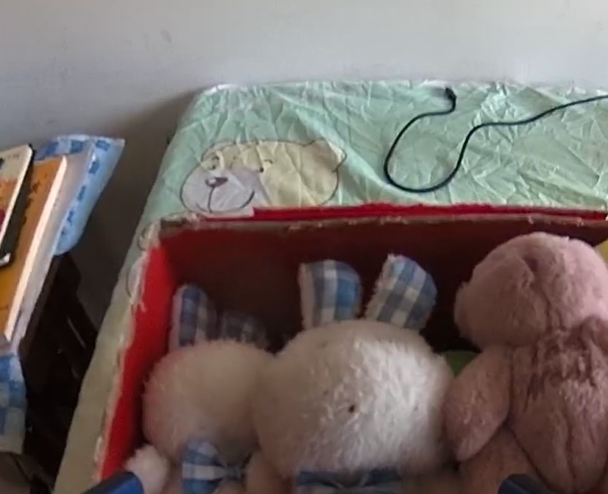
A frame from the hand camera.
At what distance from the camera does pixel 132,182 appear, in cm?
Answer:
75.0 cm.
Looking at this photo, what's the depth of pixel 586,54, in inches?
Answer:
23.2 in.
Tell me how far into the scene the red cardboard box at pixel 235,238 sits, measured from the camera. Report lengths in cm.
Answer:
27.3 cm.
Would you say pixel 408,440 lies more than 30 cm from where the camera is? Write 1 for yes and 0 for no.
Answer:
0
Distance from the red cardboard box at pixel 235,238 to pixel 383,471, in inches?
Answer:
5.4 in.
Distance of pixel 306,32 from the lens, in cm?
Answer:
60.3 cm.
